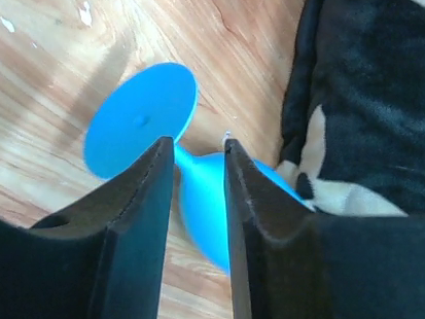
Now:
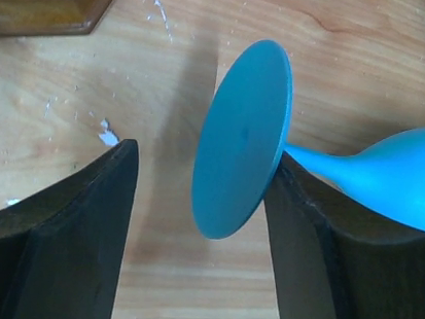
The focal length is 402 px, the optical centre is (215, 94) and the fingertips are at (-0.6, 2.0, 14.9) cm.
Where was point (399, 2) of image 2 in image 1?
[264, 34]
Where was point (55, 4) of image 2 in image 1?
out of view
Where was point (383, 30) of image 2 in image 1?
[251, 45]
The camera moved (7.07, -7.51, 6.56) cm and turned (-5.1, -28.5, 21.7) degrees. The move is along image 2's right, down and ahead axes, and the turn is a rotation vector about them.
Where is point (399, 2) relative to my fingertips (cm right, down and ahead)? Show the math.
Match in image 1: (264, 34)
Lens distortion: small
Without the rotation = (264, 34) rotated by (5.1, 28.5, -21.7) degrees = (456, -79)
Parallax in y = -79 - 2 = -81 px
Pixels from centre = -79 - 94 = -173 px
Depth = (focal length × move down - pixels from centre × move ahead) / parallax = (402 × (-7.51) - (-173) × 6.56) / (-81) = (-3019.02 - (-1134.88)) / (-81) = -1884.14 / (-81) = 23.3 cm
Right of the camera ≈ 10.8 cm
Down from the camera ≈ -5.4 cm
Offset = (right, down, depth) - fingertips = (10.8, -5.4, 23.3) - (-0.6, 2.0, 14.9) = (11.4, -7.4, 8.4) cm
If I closed now, would that point be between the fingertips? no
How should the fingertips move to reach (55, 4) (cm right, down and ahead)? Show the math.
Match in image 1: out of view, so can't triangulate
Depth ≈ 15.3 cm
Right of the camera = (x - centre x) × depth / focal length = (55 - 215) × 15.3 / 402 = -6.1 cm
Down from the camera = (y - centre y) × depth / focal length = (4 - 94) × 15.3 / 402 = -3.4 cm
Offset = (right, down, depth) - fingertips = (-6.1, -3.4, 15.3) - (-0.6, 2.0, 14.9) = (-5.5, -5.4, 0.4) cm
If I closed now, would that point be between the fingertips? no
